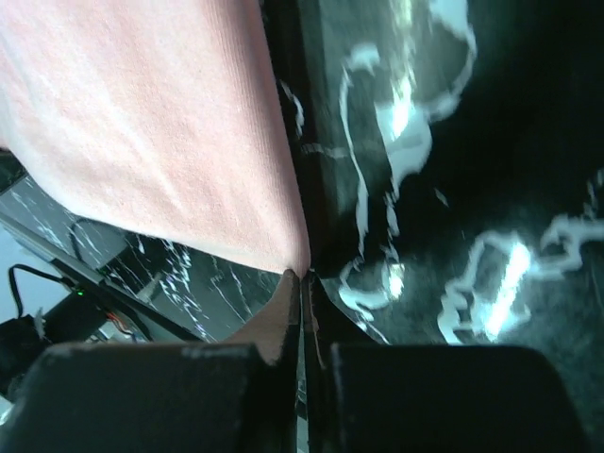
the spot at pixel 314,345 camera depth	7.8 centimetres.
viewer distance to the spot at pixel 490,115	7.3 centimetres.
farther of the spot at pixel 242,50 and the spot at pixel 49,27	The spot at pixel 49,27.
the spot at pixel 393,124 vs the spot at pixel 39,92 nearer	The spot at pixel 393,124.
lens-to-spot at pixel 370,80 distance	8.3 centimetres.
3D dist the spot at pixel 314,345 to the spot at pixel 242,50	7.1 centimetres.
est. distance the spot at pixel 39,92 to the spot at pixel 490,115	17.7 centimetres.
